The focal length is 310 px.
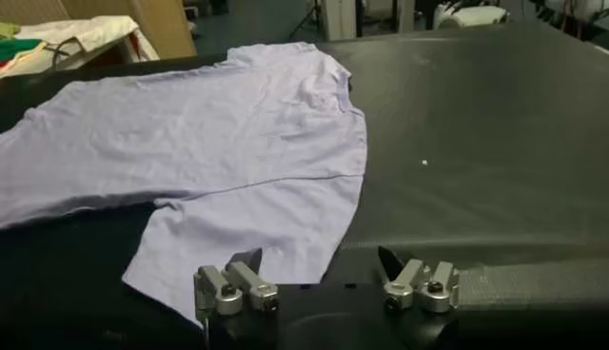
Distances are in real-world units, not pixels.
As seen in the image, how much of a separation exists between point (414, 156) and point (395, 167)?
0.031 m

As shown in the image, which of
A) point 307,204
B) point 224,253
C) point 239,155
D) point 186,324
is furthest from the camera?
point 239,155

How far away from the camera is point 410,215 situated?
28.5 cm

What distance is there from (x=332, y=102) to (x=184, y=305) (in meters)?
0.336

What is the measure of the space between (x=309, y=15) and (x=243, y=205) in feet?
12.656

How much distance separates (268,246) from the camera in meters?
0.268

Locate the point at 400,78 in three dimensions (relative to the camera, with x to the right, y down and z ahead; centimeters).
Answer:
(15.3, -16.4, 50.7)

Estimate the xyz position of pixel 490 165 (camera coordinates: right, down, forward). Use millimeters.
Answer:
(194, -15, 328)

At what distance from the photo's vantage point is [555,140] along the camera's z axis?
1.147 feet

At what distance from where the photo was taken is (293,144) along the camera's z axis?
38.8cm

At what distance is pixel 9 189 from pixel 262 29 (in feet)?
12.867

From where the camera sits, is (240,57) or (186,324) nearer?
(186,324)

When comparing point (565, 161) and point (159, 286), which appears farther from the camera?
point (565, 161)

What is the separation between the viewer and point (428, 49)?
0.588 metres

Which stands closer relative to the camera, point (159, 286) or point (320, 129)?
point (159, 286)

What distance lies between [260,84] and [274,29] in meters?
3.685

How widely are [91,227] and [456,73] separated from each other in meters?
0.541

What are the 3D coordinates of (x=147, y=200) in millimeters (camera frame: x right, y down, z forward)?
(-170, 22, 333)

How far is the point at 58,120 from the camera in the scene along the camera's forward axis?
0.504 m

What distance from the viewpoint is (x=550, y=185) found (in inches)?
11.68

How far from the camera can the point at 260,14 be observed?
440.6 cm

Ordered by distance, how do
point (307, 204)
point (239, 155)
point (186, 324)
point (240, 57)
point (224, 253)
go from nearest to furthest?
1. point (186, 324)
2. point (224, 253)
3. point (307, 204)
4. point (239, 155)
5. point (240, 57)

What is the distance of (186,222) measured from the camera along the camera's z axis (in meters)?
0.301
